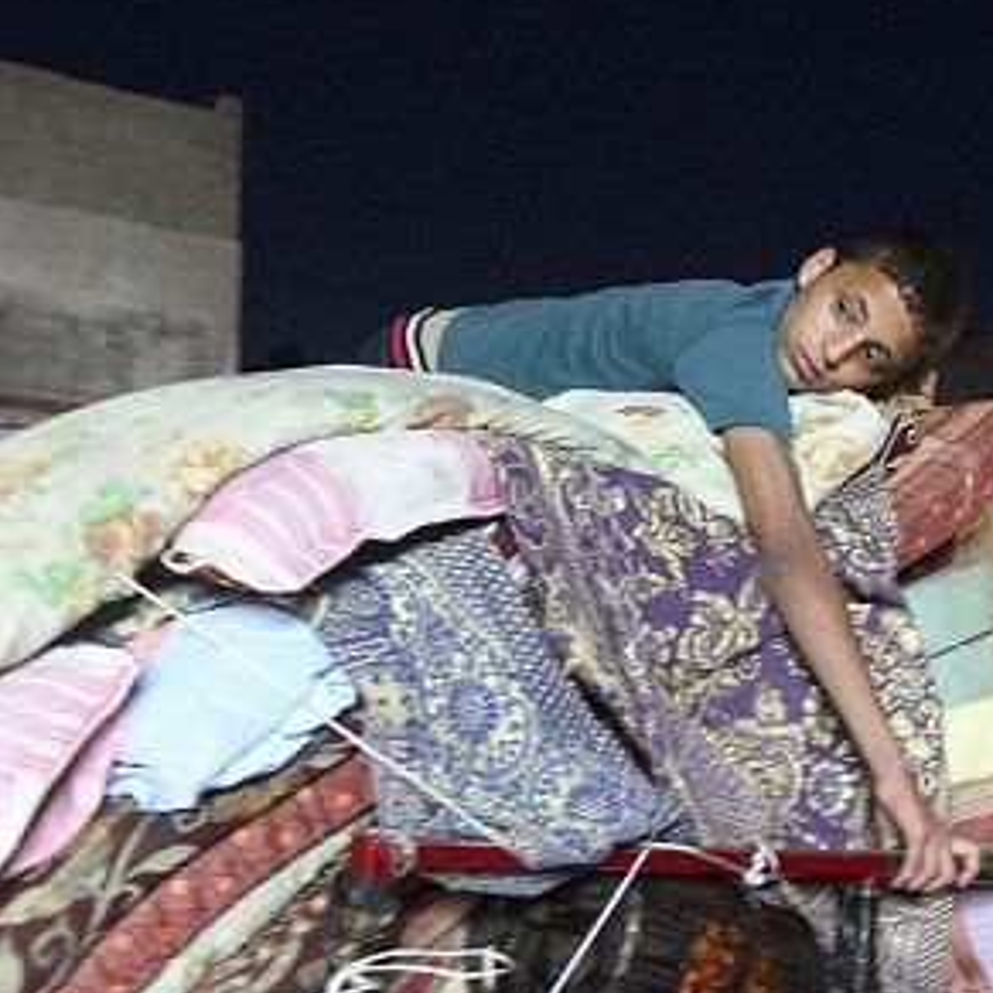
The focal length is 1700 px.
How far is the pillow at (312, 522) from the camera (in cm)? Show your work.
Edge pixels: (168, 569), (484, 447)
Physical size ~ 38.5 cm
Size in the image = sqrt((484 - 168)**2 + (569 - 447)**2) = 339 px
Depth = focal length * physical size / size in the image = 1700 * 38.5 / 339 = 193.1 cm
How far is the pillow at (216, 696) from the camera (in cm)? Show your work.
Edge pixels: (124, 705), (354, 705)
Physical size ~ 26.4 cm
Size in the image = 354 - 124 = 230 px
Depth = focal length * physical size / size in the image = 1700 * 26.4 / 230 = 195.1 cm
